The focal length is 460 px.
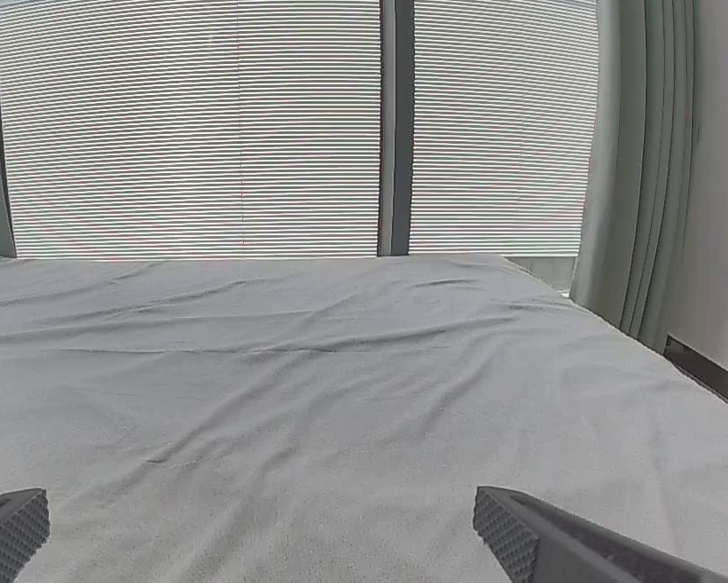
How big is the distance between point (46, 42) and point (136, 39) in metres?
0.34

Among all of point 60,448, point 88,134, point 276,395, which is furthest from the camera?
point 88,134

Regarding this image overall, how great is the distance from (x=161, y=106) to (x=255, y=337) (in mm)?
980

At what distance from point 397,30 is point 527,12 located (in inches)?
19.42

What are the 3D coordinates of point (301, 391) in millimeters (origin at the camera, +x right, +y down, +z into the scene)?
(-93, 156, 709)

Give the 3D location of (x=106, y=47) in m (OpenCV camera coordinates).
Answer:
(-0.839, -0.831, 1.262)

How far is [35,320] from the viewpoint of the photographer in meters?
0.84

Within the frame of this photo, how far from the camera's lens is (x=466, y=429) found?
640mm

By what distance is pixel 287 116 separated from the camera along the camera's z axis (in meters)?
1.47

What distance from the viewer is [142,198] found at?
1437 mm

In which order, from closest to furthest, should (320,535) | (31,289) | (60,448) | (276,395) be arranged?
(320,535), (60,448), (276,395), (31,289)

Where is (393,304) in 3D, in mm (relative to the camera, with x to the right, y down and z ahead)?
(70, 31, 1098)

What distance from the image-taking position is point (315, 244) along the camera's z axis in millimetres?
1623

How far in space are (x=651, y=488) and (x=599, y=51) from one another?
4.739 feet

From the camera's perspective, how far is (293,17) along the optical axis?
1378 millimetres

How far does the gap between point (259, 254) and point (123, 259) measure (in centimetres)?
49.4

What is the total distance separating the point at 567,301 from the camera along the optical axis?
1198 millimetres

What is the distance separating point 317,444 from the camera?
58.6 cm

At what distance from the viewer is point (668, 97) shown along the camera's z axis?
55.68 inches

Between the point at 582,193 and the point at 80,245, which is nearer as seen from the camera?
the point at 80,245

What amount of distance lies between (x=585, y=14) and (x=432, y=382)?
58.96 inches

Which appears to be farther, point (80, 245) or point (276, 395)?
point (80, 245)

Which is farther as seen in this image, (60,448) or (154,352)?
(154,352)
